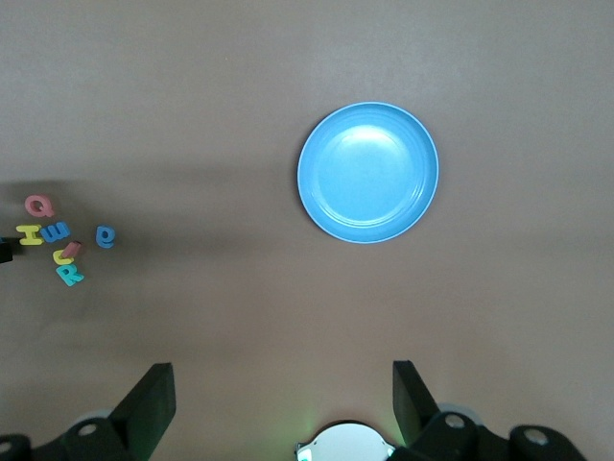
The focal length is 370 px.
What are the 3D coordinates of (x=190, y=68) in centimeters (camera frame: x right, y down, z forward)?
(-15.8, -21.7, 49.1)

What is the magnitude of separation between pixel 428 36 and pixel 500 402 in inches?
24.71

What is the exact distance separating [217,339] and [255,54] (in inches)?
17.34

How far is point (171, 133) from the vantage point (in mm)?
515

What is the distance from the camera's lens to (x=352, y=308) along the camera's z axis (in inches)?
23.82

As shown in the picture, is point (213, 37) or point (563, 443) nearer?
point (563, 443)

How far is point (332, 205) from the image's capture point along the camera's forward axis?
547 mm

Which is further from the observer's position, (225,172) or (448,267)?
(448,267)

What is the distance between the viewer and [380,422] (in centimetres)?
67.7

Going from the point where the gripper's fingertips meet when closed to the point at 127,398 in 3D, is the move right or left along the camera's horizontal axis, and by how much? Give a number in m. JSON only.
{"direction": "left", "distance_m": 0.048}

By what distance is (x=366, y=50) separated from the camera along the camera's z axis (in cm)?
49.0

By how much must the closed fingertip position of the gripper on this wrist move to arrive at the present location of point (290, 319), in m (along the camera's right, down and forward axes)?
(-0.020, 0.083, 0.444)

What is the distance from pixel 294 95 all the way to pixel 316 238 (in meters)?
0.21

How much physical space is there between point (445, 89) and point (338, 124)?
0.15 metres

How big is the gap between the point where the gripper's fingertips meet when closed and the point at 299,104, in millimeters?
417

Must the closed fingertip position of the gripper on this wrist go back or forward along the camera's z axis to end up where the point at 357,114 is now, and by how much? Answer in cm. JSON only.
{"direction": "forward", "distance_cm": 34.4}

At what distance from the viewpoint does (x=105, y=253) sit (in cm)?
56.5

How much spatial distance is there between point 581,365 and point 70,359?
88.6 cm

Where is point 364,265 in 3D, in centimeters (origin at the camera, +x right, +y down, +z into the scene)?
(8.6, 5.2, 58.2)

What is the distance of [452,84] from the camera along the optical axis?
506mm

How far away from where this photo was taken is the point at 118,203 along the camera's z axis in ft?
1.78

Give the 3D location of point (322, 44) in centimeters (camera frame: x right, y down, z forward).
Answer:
(1.8, -24.7, 48.6)

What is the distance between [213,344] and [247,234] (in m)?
0.20

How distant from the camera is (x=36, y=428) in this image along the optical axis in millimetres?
661

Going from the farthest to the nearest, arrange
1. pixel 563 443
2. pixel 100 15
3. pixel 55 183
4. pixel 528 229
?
pixel 528 229 > pixel 55 183 > pixel 100 15 > pixel 563 443

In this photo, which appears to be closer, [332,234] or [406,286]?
[332,234]

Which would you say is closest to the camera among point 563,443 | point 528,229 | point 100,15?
point 563,443
